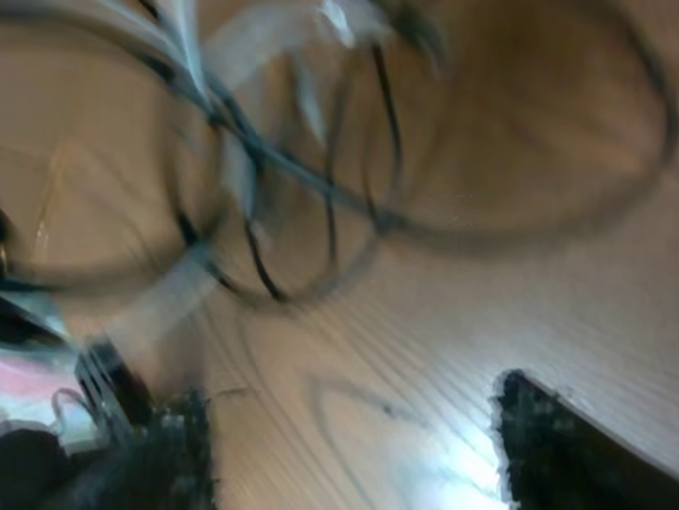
**How far away from the viewer does the spot at pixel (303, 34) sit in millimeters? Leave out the unit.**
415

**How far is it from the spot at pixel (303, 34) over to the spot at pixel (186, 169) in millimeters? Leave out the unit.**
206

**What's nearer the camera in this picture, the spot at pixel (327, 322) or the spot at pixel (186, 169)?**
spot at pixel (327, 322)

